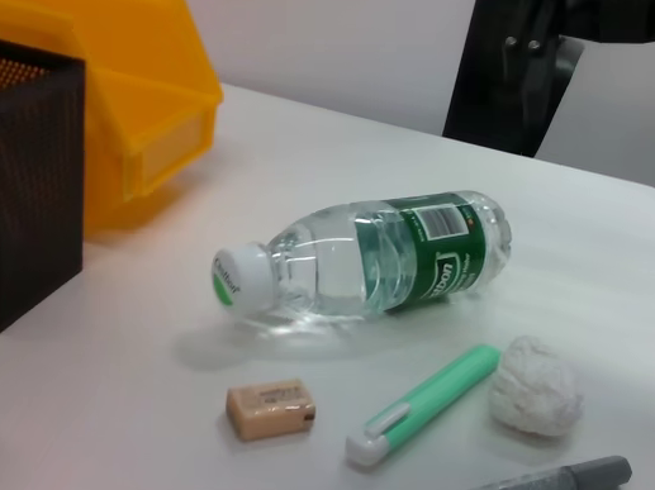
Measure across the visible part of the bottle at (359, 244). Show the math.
Real span ≈ 5.8 cm
Edge pixels: (353, 204), (370, 314)
Apparent span = √((370 − 353)² + (314 − 204)²) = 111 px
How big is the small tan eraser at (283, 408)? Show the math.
Real span ≈ 3.5 cm
Edge pixels: (229, 416), (313, 404)
Apparent span = √((313 − 229)² + (416 − 404)²) = 85 px
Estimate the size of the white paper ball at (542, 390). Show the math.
Real span ≈ 4.1 cm
Edge pixels: (497, 372), (582, 406)
Apparent span = √((582 − 497)² + (406 − 372)²) = 92 px
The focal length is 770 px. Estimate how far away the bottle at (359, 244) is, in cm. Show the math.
Depth = focal length × real span / apparent span = 770 × 5.8 / 111 = 40.2 cm
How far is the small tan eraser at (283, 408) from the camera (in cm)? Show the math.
Depth = focal length × real span / apparent span = 770 × 3.5 / 85 = 31.7 cm
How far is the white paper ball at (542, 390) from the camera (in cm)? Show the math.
Depth = focal length × real span / apparent span = 770 × 4.1 / 92 = 34.3 cm
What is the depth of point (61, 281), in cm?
38.7
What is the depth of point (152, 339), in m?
0.365
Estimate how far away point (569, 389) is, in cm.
35.4
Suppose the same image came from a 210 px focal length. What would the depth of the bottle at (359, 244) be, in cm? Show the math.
Depth = focal length × real span / apparent span = 210 × 5.8 / 111 = 11.0 cm
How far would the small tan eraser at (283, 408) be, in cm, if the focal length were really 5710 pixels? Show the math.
Depth = focal length × real span / apparent span = 5710 × 3.5 / 85 = 235.1 cm
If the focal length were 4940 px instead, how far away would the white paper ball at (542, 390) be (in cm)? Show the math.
Depth = focal length × real span / apparent span = 4940 × 4.1 / 92 = 220.2 cm
